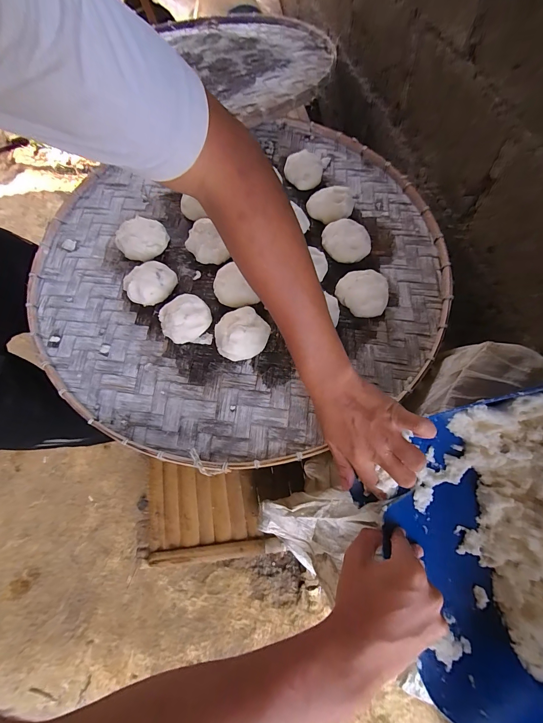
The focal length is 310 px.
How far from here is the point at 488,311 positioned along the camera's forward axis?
0.585 m

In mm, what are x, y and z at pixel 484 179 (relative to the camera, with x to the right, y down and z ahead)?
(354, -303, 523)

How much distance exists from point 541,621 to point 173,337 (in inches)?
22.63

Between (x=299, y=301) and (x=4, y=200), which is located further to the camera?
(x=4, y=200)

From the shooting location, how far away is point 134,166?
23.5cm

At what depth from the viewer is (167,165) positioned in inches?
9.24

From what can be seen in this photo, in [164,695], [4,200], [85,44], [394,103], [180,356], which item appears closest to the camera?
[85,44]

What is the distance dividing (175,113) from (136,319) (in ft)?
1.164

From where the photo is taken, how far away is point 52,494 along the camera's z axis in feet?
3.392

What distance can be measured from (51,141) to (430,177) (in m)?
0.681

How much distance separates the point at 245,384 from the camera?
18.60 inches

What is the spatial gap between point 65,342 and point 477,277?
0.734 meters

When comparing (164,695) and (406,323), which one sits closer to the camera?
(164,695)

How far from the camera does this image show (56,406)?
1.799 ft

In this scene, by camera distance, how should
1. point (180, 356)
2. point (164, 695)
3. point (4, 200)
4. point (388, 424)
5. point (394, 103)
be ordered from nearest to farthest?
point (164, 695) < point (388, 424) < point (180, 356) < point (394, 103) < point (4, 200)

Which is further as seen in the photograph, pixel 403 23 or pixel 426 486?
pixel 403 23

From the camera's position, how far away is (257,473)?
2.164 ft

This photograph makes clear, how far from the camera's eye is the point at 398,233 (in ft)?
1.961

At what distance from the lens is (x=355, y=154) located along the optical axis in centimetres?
65.3

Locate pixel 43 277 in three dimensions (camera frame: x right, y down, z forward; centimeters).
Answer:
(-40.1, -14.8, 55.3)

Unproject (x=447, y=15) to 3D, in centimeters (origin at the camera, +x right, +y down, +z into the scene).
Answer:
(27.6, -54.4, 49.4)

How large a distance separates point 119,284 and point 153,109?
0.395m

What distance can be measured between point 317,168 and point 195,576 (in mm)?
1111
